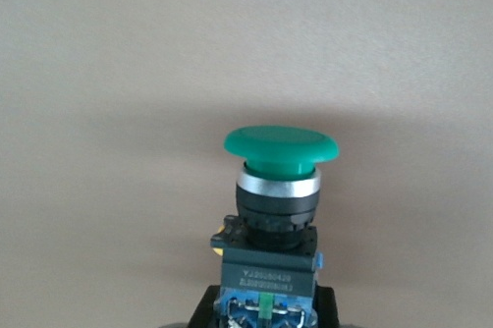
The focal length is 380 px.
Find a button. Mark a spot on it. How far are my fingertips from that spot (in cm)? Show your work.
Where the fingertips would meet: at (272, 309), depth ≈ 16.4 cm
Button: at (280, 155), depth ≈ 12.0 cm
Forward = object depth - fingertip depth = 12.0 - 16.4 = -4.4 cm
Right of the fingertips ≈ 0.6 cm
Down from the fingertips ≈ -6.5 cm
Total distance = √(forward² + right² + down²) = √((-4.4)² + 0.6² + (-6.5)²) = 7.9 cm
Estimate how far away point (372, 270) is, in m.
0.241
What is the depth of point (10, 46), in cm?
22.6
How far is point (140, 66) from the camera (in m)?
0.224
